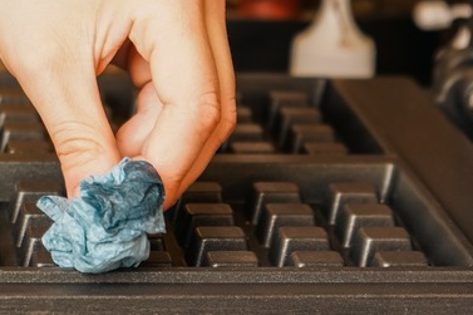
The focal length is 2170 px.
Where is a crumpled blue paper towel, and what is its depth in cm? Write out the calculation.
Location: (107, 220)
Opposite edges: (52, 256), (162, 182)
Size in pixels = √((162 − 52)² + (256 − 182)²) = 133 px
Real size ≈ 4.8 cm
Depth = focal length × real size / size in pixels = 2170 × 4.8 / 133 = 78.3 cm
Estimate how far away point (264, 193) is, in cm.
89.7
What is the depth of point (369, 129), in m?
0.974
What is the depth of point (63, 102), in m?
0.793
